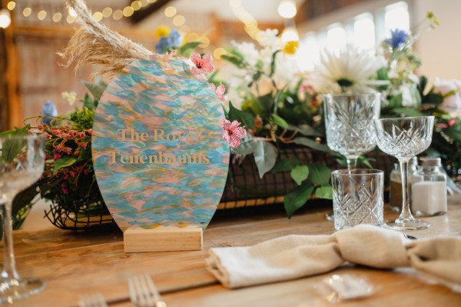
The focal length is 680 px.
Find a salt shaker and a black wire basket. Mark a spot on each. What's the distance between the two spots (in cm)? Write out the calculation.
Salt shaker: pixel (429, 188), depth ~ 105.6 cm
Black wire basket: pixel (81, 212), depth ~ 100.9 cm
Offset in the image plane ~ 53.1 cm
Depth offset = 105.6 - 100.9 = 4.7 cm
Straight-line distance = sqrt(offset in the image plane**2 + depth offset**2) = sqrt(53.1**2 + 4.7**2) = 53.3 cm
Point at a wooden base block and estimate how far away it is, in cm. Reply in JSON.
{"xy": [163, 239], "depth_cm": 90.3}
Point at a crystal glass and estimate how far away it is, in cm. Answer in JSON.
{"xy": [404, 150], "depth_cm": 96.5}
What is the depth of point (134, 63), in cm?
92.2
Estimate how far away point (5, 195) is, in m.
0.789
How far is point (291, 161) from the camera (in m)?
1.091
